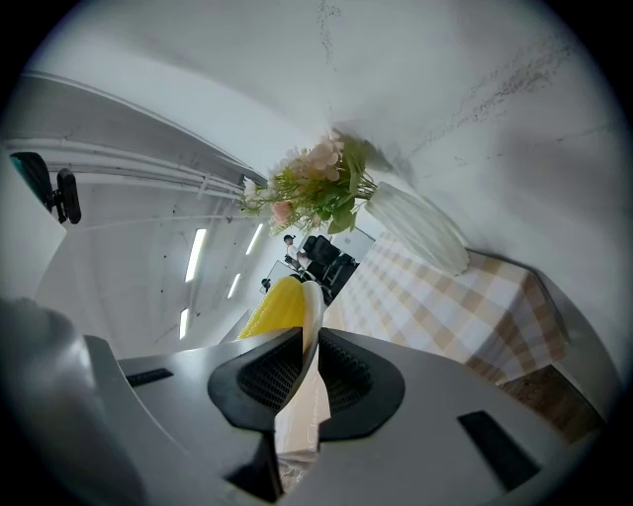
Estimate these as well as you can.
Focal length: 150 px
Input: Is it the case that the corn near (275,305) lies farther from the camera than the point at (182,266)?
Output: No
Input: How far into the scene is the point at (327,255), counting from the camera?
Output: About 298.7 cm from the camera.
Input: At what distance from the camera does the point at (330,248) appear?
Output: 298.8 cm from the camera.
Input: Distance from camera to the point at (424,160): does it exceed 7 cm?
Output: Yes
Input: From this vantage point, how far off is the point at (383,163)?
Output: 17.8 cm.
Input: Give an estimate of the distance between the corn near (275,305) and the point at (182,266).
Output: Best guess: 416.5 cm.
